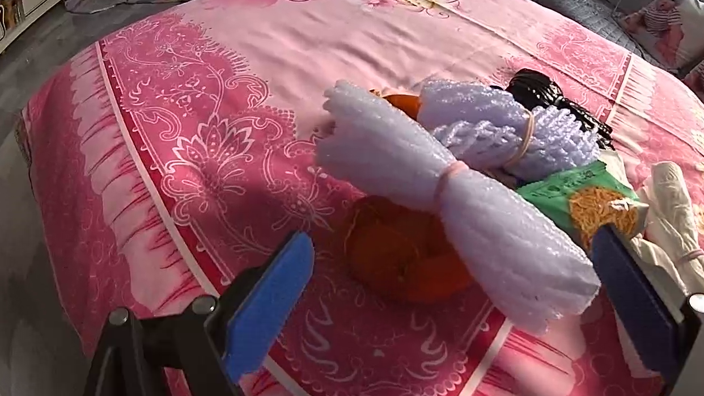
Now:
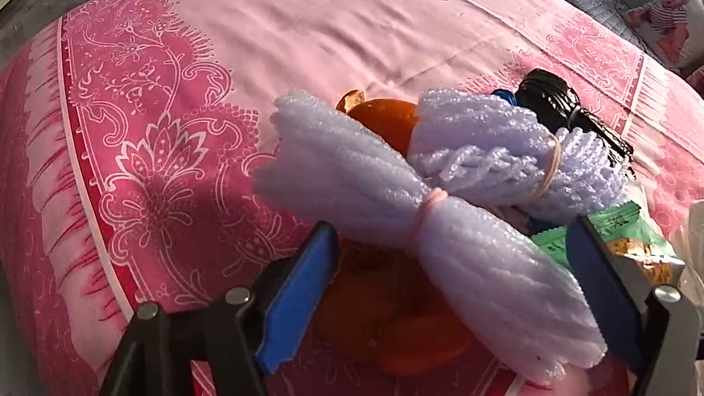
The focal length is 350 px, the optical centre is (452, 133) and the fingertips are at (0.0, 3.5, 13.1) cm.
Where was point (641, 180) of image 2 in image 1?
[622, 156]
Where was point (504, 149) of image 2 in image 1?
[487, 121]
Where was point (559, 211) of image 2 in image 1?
[538, 170]
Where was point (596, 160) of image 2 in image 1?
[567, 130]
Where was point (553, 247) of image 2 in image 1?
[535, 194]
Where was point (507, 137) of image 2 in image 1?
[490, 112]
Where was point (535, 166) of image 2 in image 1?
[514, 134]
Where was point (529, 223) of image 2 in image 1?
[518, 183]
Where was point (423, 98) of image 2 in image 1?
[423, 87]
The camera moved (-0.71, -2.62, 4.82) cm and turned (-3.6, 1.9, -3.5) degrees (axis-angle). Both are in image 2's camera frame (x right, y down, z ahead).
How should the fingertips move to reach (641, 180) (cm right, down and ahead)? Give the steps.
In image 1: (622, 156)
Lens distortion: significant, but it mostly cancels in the depth
With the camera's turn undone = (622, 156) rotated by (3.6, -1.9, 3.5) degrees = (606, 144)
Parallax in y = 144 - 180 = -36 px
Pixels from centre = 144 - 133 = 11 px
Depth = (focal length * move down - pixels from centre * move ahead) / parallax = (350 * (-2.62) - 11 * 4.82) / (-36) = (-917 - 53.02) / (-36) = -970.02 / (-36) = 26.9 cm
Right of the camera: about 16.4 cm
Down from the camera: about 4.0 cm
From the fingertips = (right, down, depth) - fingertips = (16.4, 4.0, 26.9) - (0.0, 3.5, 13.1) = (16.4, 0.5, 13.8) cm
Would closing now pinch that exact spot? no
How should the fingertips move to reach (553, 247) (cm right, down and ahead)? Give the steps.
In image 1: (535, 194)
Lens distortion: too large to triangulate
Depth by eye: about 13.8 cm
Right of the camera: about 4.3 cm
Down from the camera: about 4.8 cm
From the fingertips = (right, down, depth) - fingertips = (4.3, 4.8, 13.8) - (0.0, 3.5, 13.1) = (4.3, 1.3, 0.7) cm
Would closing now pinch that exact spot? maybe
